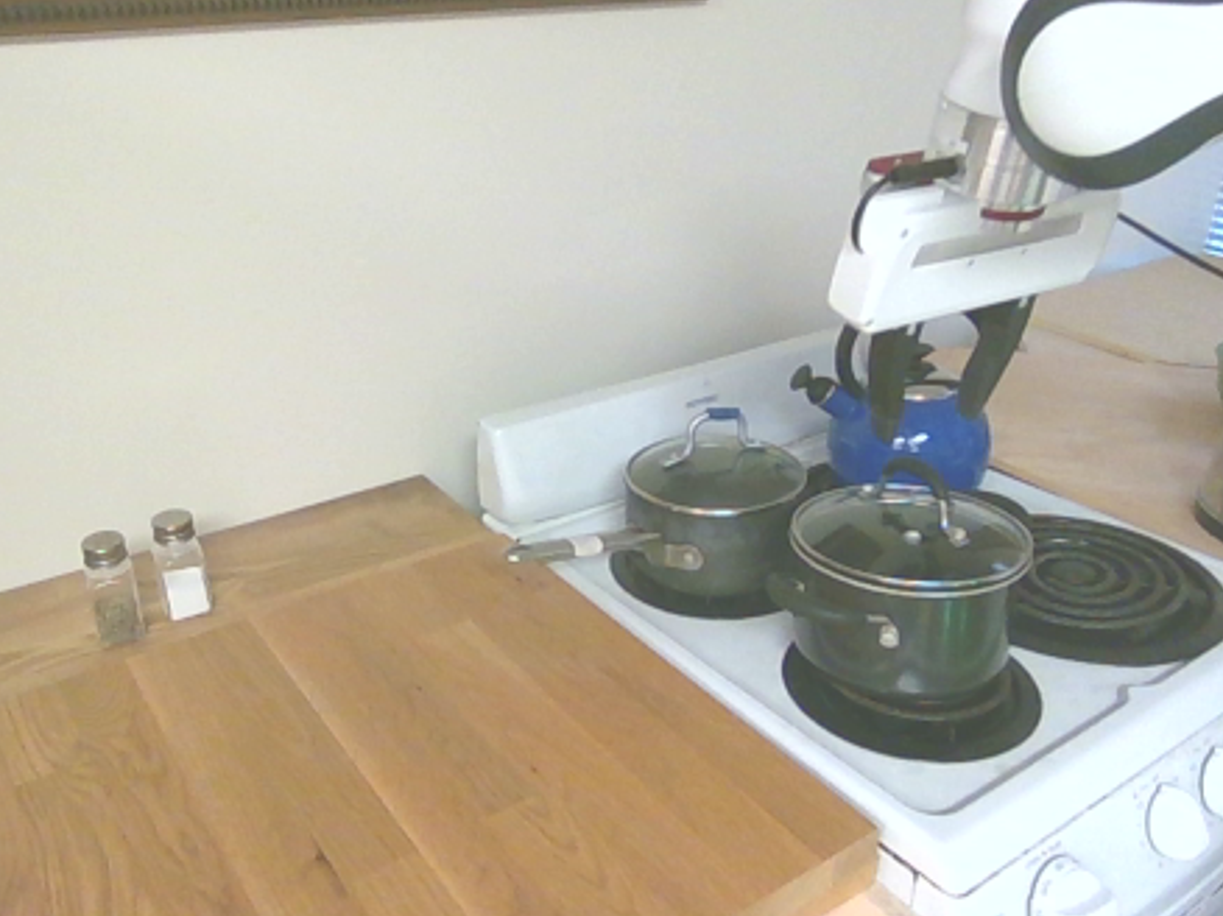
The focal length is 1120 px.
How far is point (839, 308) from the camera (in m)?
0.663
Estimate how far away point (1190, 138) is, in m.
0.469
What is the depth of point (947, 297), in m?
0.673
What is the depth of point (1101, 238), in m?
0.704
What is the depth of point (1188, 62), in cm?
45.5
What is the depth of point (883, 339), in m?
0.704
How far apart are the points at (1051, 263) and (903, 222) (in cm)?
14.1
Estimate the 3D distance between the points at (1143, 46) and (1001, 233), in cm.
21.1
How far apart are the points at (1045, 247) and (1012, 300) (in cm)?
3.9
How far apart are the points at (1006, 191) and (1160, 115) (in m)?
0.154
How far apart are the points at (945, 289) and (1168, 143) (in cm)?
19.8
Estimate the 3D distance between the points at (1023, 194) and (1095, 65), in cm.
15.4
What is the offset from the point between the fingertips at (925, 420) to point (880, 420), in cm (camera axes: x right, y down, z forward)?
-3.7, 0.1, -1.9
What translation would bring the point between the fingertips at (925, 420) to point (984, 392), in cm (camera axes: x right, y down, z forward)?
3.7, -1.9, -0.7
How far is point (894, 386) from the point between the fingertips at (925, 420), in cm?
6.3
